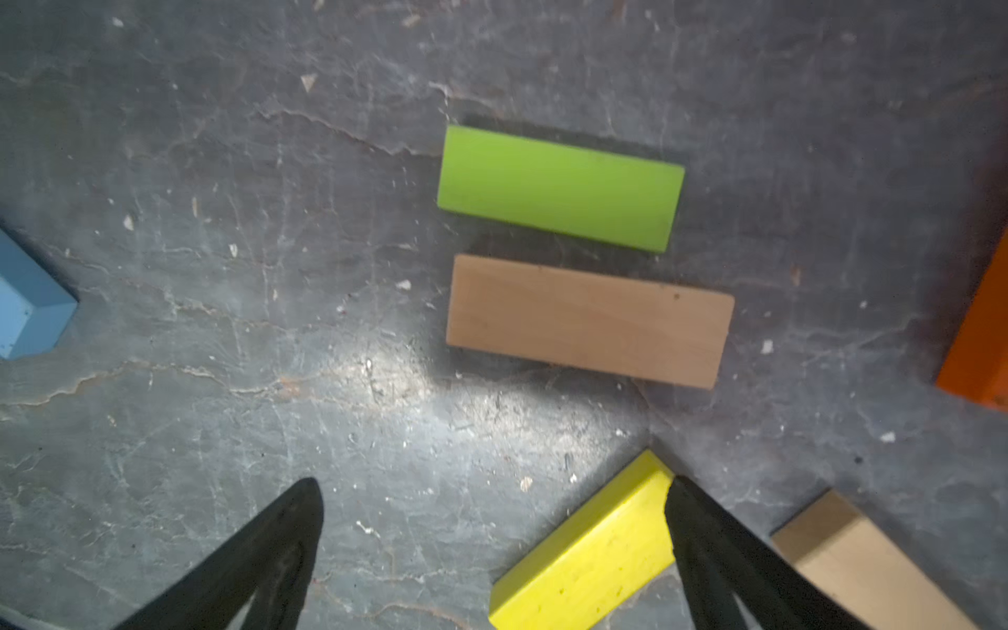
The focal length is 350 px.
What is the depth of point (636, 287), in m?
0.12
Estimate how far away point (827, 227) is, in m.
0.12
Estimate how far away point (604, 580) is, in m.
0.13
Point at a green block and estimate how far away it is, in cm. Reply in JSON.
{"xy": [559, 187], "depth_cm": 11.5}
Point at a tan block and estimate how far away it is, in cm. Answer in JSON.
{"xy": [589, 322], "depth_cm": 11.9}
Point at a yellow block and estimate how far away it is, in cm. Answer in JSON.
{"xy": [583, 550], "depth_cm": 13.3}
